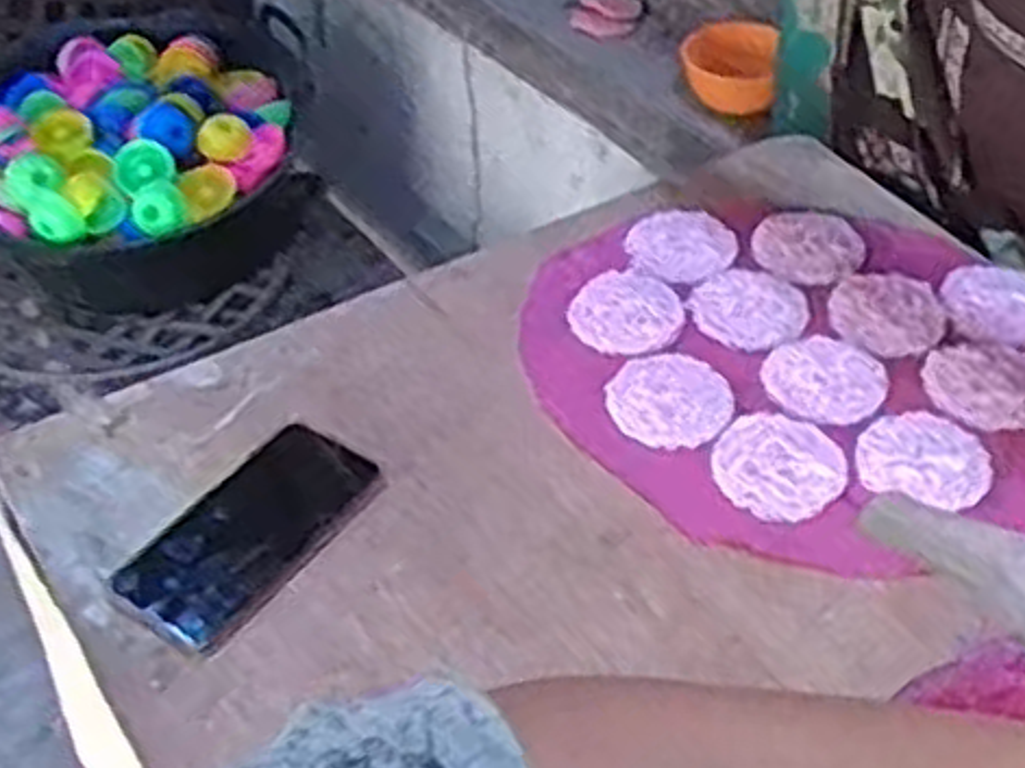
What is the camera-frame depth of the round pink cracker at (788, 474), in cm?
80.7
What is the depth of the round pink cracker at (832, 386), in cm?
85.9
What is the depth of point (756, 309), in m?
0.920
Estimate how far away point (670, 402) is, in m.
0.846
